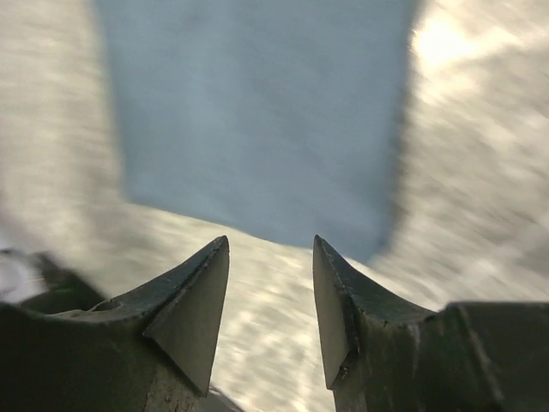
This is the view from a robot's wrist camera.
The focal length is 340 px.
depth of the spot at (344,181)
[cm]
21 cm
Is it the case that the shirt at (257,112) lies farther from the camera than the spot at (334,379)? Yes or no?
yes
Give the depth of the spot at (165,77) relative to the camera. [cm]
27 cm
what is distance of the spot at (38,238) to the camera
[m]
0.50 m
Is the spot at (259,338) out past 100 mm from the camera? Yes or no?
yes
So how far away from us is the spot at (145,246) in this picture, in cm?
35 cm
